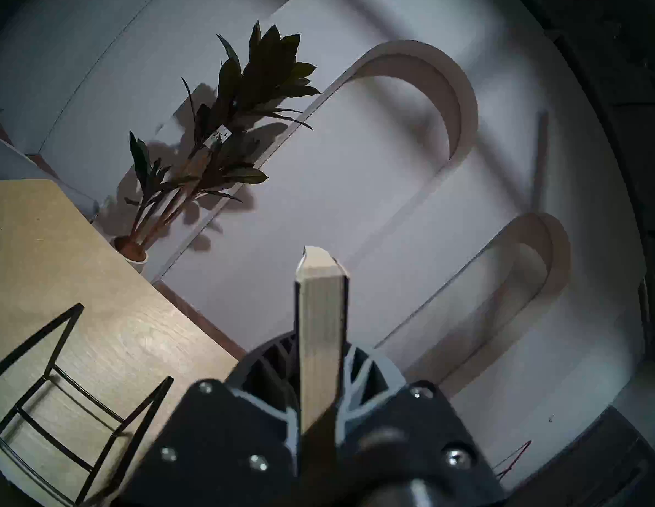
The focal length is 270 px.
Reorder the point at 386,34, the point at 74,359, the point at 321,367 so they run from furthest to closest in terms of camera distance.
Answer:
the point at 386,34
the point at 74,359
the point at 321,367

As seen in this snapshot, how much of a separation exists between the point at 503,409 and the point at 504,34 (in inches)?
105.54

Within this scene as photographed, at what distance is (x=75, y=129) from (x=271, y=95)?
1.394 m

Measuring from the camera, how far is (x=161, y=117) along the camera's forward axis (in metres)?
1.437

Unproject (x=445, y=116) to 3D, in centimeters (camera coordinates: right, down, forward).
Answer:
(73.5, -85.2, 159.0)

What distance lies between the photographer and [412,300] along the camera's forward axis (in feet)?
5.372

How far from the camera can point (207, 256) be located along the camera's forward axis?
167.8 centimetres

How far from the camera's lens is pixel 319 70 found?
4.260 ft

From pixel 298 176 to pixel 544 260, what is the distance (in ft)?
6.307

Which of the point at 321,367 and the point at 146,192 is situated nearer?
the point at 321,367

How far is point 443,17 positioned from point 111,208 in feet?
7.102

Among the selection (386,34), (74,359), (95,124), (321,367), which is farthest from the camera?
(95,124)

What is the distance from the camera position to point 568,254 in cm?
169.7

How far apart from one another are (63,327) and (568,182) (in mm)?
2403

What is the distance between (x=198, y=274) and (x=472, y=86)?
6.580 ft

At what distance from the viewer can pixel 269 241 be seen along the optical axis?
168.5 centimetres

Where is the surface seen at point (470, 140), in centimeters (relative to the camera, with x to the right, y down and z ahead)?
(83.5, -66.1, 149.7)

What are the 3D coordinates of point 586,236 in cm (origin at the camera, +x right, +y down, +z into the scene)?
(187.5, -12.7, 165.6)

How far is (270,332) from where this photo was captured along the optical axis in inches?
71.87

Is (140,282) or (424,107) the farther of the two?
(424,107)

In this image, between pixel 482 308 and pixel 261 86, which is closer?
pixel 261 86

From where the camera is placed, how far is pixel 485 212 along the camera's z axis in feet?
5.078

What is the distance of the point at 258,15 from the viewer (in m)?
1.349
